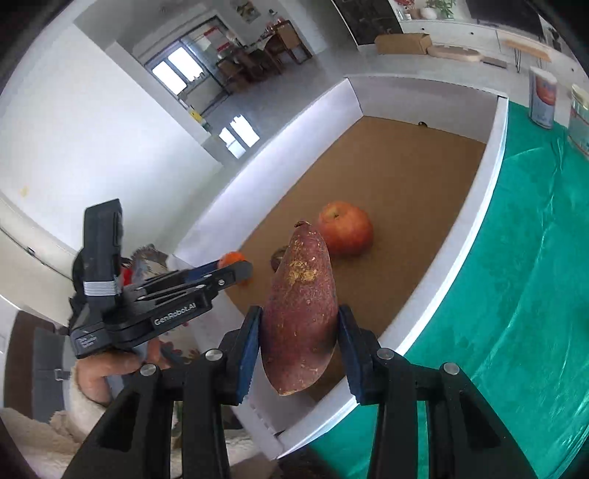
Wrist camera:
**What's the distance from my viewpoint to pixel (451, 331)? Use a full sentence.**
Pixel (451, 331) is at a depth of 0.186 metres.

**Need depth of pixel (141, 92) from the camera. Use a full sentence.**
Along the camera's viewing axis, pixel (141, 92) is 1.029 metres out.

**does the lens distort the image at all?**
Yes, it's a wide-angle view and straight edges like the box sides look curved.

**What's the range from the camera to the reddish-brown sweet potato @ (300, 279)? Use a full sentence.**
The reddish-brown sweet potato @ (300, 279) sits 0.108 metres from the camera.

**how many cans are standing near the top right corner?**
two

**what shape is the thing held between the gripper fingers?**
elongated, tapered at the ends

